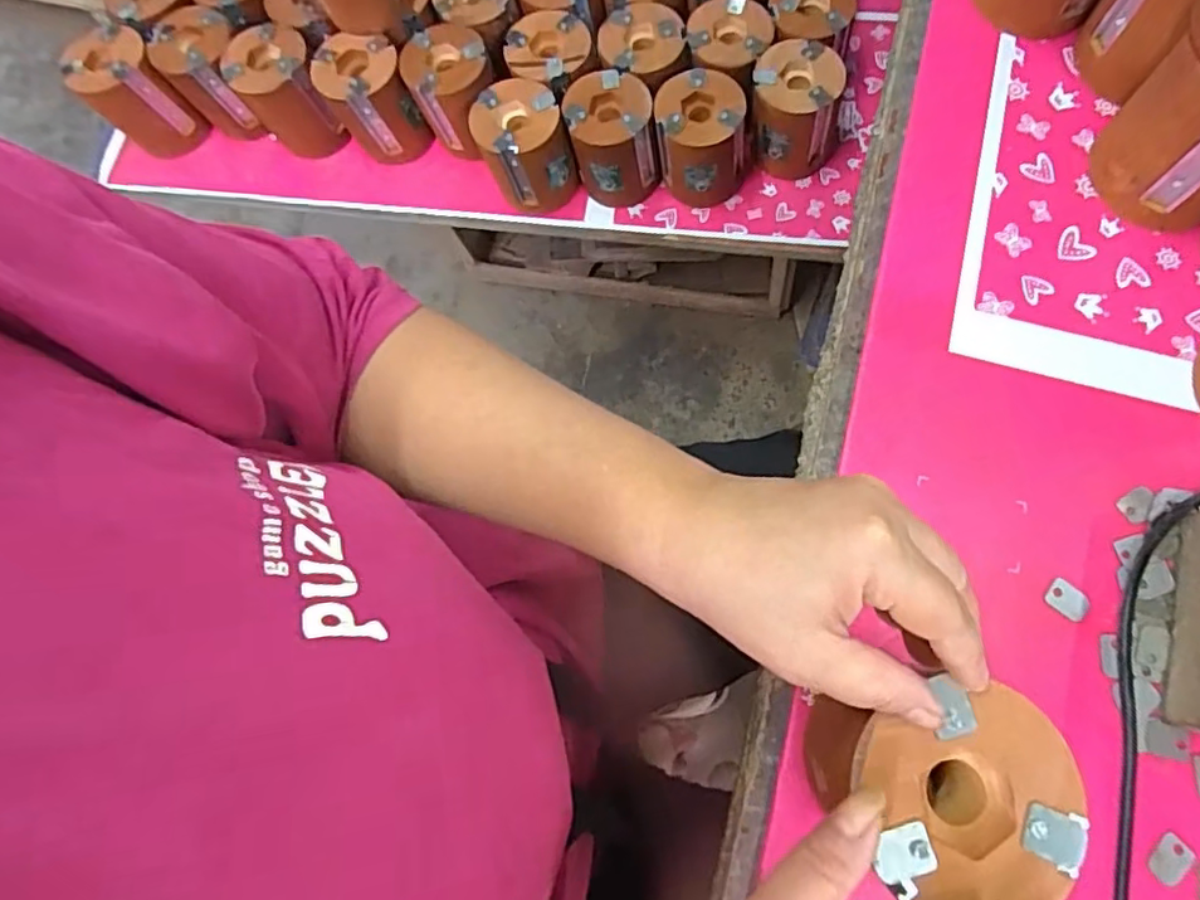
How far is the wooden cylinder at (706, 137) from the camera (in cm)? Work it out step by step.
Edges: (699, 67), (703, 208)
Physical span ~ 13.0 cm
Span in the image = sqrt((703 - 699)**2 + (208 - 67)**2) = 141 px
Focal length ~ 720 px
Distance from the camera = focal length * physical span / span in the image = 720 * 13.0 / 141 = 66.4 cm
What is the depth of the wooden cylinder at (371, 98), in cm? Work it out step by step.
Edges: (340, 33), (394, 164)
Physical span ~ 13.5 cm
Span in the image = sqrt((394 - 340)**2 + (164 - 33)**2) = 142 px
Distance from the camera = focal length * physical span / span in the image = 720 * 13.5 / 142 = 68.5 cm
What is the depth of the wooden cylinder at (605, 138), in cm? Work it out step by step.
Edges: (603, 69), (618, 208)
Physical span ~ 13.1 cm
Span in the image = sqrt((618 - 603)**2 + (208 - 69)**2) = 140 px
Distance from the camera = focal length * physical span / span in the image = 720 * 13.1 / 140 = 67.4 cm
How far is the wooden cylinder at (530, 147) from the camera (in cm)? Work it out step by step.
Edges: (495, 83), (559, 211)
Physical span ~ 13.2 cm
Span in the image = sqrt((559 - 495)**2 + (211 - 83)**2) = 143 px
Distance from the camera = focal length * physical span / span in the image = 720 * 13.2 / 143 = 66.5 cm
